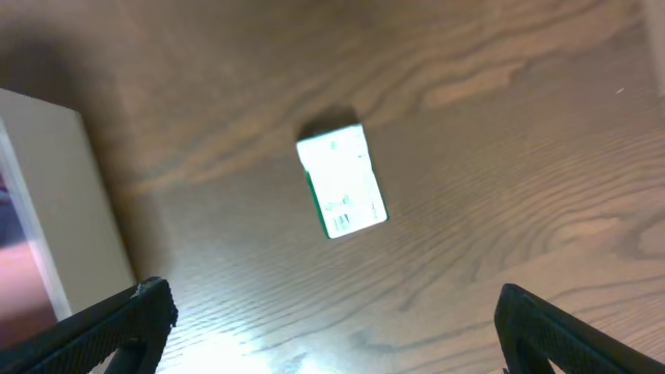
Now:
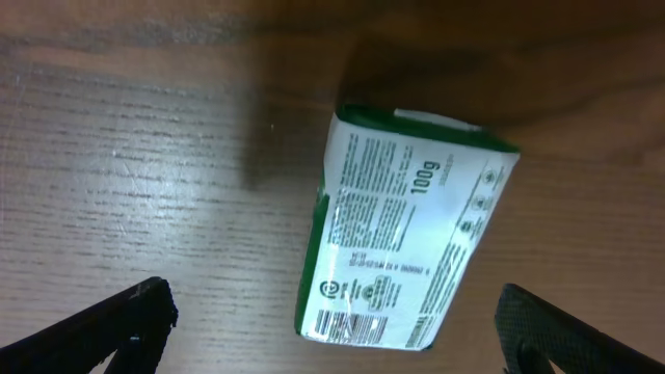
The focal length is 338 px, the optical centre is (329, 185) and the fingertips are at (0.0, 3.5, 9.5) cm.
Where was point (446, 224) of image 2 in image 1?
[352, 158]
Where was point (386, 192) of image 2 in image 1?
[324, 157]
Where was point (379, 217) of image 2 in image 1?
[328, 167]
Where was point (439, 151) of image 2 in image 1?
[333, 136]
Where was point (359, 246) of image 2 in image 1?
[328, 183]
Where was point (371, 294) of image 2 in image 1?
[345, 201]
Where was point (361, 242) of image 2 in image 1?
[328, 180]
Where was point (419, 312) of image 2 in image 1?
[369, 200]
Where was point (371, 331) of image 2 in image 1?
[357, 219]
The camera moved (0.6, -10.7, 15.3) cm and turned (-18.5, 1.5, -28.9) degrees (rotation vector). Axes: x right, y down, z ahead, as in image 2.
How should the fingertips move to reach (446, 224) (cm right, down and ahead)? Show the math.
Match in image 1: (352, 158)
Lens distortion: small
Without the rotation = (352, 158) rotated by (18.5, -1.5, 28.9) degrees = (384, 60)
Disparity in y = 60 - 224 = -164 px
Pixels from centre = 60 - 185 = -125 px
Depth = (focal length · move down - pixels from centre · move ahead) / disparity = (338 · (-10.7) - (-125) · 15.3) / (-164) = (-3616.6 - (-1912.5)) / (-164) = -1704.1 / (-164) = 10.4 cm
Right of the camera = (x - centre x) · depth / focal length = (446 - 329) · 10.4 / 338 = 3.6 cm
Down from the camera = (y - centre y) · depth / focal length = (224 - 185) · 10.4 / 338 = 1.2 cm
From the fingertips = (right, down, depth) - fingertips = (3.6, 1.2, 10.4) - (0.0, 3.5, 9.5) = (3.6, -2.3, 0.9) cm
If I closed now, would that point be between the fingertips? no
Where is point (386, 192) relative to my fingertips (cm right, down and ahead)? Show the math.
Match in image 1: (324, 157)
Lens distortion: small
Without the rotation = (324, 157) rotated by (18.5, -1.5, 28.9) degrees = (359, 44)
Disparity in y = 44 - 192 = -148 px
Pixels from centre = 44 - 185 = -141 px
Depth = (focal length · move down - pixels from centre · move ahead) / disparity = (338 · (-10.7) - (-141) · 15.3) / (-148) = (-3616.6 - (-2157.3)) / (-148) = -1459.3 / (-148) = 9.9 cm
Right of the camera = (x - centre x) · depth / focal length = (386 - 329) · 9.9 / 338 = 1.7 cm
Down from the camera = (y - centre y) · depth / focal length = (192 - 185) · 9.9 / 338 = 0.2 cm
From the fingertips = (right, down, depth) - fingertips = (1.7, 0.2, 9.9) - (0.0, 3.5, 9.5) = (1.7, -3.3, 0.4) cm
If I closed now, would that point be between the fingertips? no
